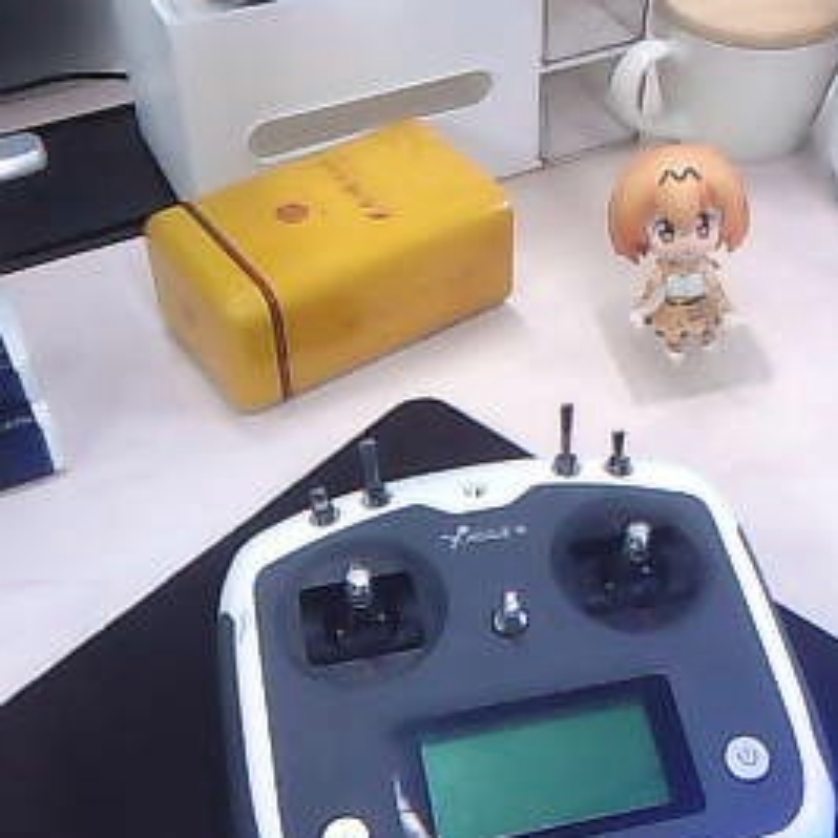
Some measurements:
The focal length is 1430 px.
To place the yellow box at (319, 266) at the controller, which direction across the image would it travel, left or right?
Answer: right
Assuming the controller stays put, should the yellow box at (319, 266) be carried down or up in the picture to reach it?
Answer: down
Is the gripper opening of 2 inches wide enough to fit around the yellow box at (319, 266)? (Y/N)
Answer: N
